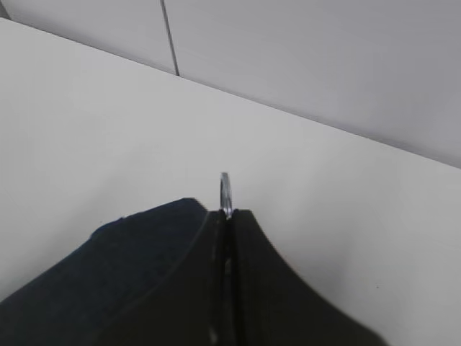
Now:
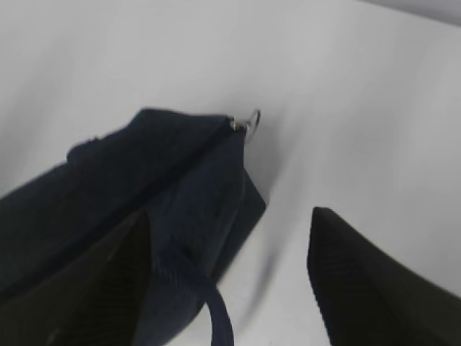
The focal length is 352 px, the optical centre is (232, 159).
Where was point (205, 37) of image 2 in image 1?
[234, 173]
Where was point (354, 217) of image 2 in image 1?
out of view
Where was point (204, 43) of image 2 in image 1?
[232, 179]
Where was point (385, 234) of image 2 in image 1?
out of view
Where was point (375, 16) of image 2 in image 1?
[401, 168]
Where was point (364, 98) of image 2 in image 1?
[405, 248]
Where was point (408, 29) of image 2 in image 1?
[435, 184]
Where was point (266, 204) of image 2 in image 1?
out of view
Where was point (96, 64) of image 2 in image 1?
[116, 190]
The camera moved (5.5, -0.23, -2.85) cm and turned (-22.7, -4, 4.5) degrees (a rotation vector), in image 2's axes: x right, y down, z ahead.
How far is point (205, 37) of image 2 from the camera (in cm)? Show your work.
Same point in image 1: (234, 173)
Lens distortion: small
Without the rotation = (234, 173) rotated by (22.7, 4, -4.5) degrees = (255, 27)
Disparity in x = 255 - 205 = 50 px
Pixels from centre = 255 - 232 = 23 px
Depth = (focal length * move right - pixels from centre * move ahead) / disparity = (352 * 5.5 - 23 * (-2.85)) / 50 = (1936 - (-65.55)) / 50 = 2001.55 / 50 = 40.0 cm
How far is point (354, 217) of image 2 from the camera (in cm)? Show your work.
Same point in image 1: out of view, so can't triangulate
Depth ~ 33.2 cm
